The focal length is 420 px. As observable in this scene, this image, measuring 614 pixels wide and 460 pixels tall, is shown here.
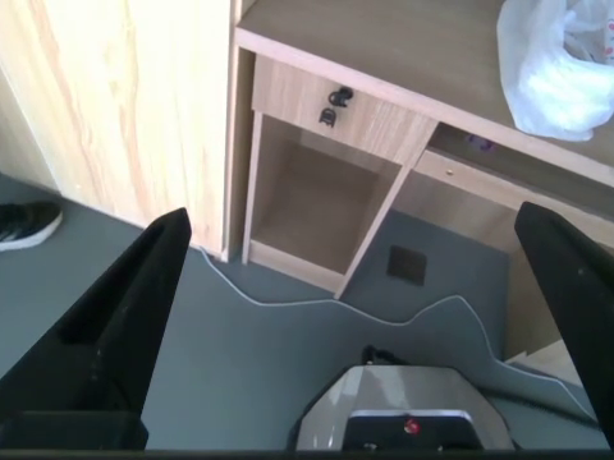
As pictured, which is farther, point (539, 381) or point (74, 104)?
point (539, 381)

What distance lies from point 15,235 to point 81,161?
28.3cm

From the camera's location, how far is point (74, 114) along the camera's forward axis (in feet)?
2.76

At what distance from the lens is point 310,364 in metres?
1.05

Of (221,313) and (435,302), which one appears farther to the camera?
(435,302)

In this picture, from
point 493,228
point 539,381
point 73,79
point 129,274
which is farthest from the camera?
point 493,228

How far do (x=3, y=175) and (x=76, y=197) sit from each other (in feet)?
0.87

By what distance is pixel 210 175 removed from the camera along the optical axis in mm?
868

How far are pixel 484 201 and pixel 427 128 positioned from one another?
69.4 centimetres

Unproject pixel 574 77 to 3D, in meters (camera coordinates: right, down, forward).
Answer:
(0.330, -0.188, 0.513)

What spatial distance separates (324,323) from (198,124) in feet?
2.04

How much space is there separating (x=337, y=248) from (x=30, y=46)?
77.5 cm

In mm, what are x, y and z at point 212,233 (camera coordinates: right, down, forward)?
(-232, 11, 1035)

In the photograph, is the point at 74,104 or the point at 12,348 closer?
the point at 74,104

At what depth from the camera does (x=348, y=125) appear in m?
0.69

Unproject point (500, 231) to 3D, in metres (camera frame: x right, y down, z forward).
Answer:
(0.613, 0.009, 1.317)

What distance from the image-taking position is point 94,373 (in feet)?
0.25

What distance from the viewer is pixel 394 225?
134.4 centimetres

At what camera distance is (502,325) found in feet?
3.98

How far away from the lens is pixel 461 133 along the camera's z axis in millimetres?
715

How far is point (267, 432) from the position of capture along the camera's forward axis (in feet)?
3.13

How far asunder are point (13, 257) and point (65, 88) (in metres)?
0.52

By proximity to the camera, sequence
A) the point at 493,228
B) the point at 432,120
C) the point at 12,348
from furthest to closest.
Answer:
the point at 493,228 → the point at 12,348 → the point at 432,120
